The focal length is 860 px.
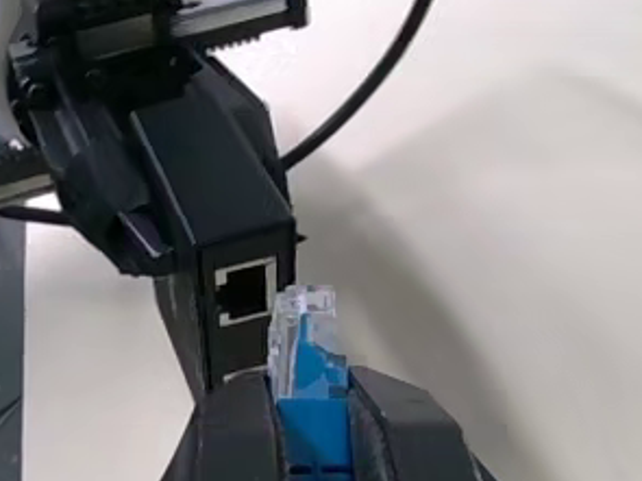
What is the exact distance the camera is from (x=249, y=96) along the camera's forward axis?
8.02 inches

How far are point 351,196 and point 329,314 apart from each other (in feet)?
0.757

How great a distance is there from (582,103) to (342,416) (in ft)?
0.857

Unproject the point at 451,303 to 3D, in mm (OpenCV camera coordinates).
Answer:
(40, 20, 276)

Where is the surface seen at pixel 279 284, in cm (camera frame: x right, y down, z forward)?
(-0.8, 0.8, 15.9)

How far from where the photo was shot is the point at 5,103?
212mm

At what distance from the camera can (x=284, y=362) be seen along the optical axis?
9.5 cm

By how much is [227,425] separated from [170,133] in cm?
11.0

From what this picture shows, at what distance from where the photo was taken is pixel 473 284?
10.96 inches

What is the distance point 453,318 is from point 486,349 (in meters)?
0.018

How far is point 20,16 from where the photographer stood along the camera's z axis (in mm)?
199

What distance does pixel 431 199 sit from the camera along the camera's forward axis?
0.316 meters

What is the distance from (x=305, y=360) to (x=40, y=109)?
12.6 centimetres

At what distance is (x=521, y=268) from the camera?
0.903ft

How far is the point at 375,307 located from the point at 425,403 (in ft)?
0.666

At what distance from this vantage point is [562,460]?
8.69 inches

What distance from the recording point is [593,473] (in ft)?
0.705

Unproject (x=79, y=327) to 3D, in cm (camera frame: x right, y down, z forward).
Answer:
(-9.9, 3.6, 34.4)
